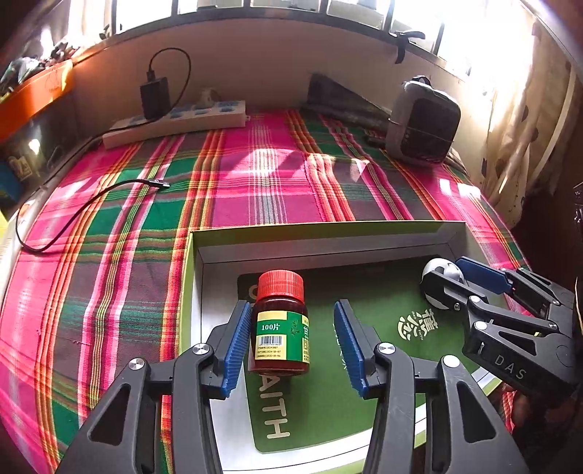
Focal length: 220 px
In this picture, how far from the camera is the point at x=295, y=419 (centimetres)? 10.0
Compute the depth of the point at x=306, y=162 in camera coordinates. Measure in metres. 0.249
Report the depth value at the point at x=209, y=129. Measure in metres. 0.298
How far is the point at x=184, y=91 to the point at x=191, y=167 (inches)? 9.5
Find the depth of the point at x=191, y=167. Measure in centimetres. 22.5
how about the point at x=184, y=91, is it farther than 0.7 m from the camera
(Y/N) N
